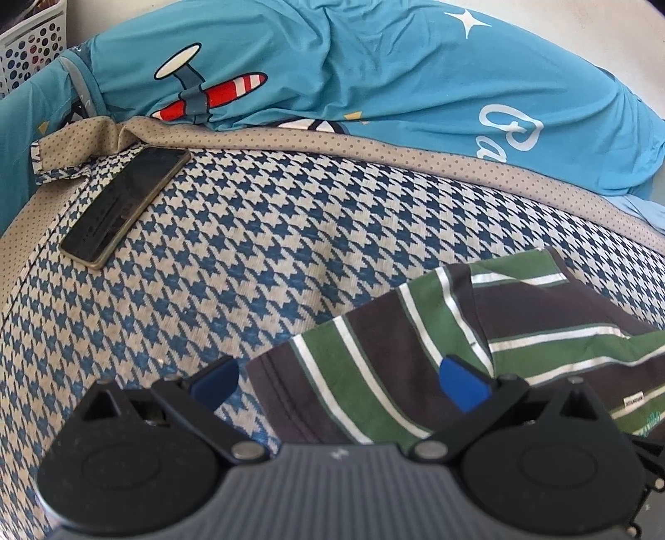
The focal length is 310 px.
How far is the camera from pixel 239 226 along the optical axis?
245 mm

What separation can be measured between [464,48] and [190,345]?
0.36 metres

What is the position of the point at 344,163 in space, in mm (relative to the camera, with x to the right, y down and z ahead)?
(6, -124, 296)

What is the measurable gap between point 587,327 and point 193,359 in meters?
0.30

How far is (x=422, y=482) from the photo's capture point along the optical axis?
49mm

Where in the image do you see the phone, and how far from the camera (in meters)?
[125, 206], 0.238 meters

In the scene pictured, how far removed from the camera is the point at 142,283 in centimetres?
21.1

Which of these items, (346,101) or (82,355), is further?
(346,101)

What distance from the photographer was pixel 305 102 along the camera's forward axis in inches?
11.32

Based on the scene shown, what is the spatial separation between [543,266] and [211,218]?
0.28 metres

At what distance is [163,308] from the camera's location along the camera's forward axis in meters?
0.20

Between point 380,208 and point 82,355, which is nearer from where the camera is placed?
point 82,355

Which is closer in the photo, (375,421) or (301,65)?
(375,421)

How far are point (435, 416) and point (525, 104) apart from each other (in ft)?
1.05

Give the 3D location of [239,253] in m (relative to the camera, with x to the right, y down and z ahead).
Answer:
(-0.078, -0.026, 0.232)

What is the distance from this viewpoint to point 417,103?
0.897 ft

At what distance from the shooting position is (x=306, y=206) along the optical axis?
0.835ft

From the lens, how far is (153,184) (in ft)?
0.84
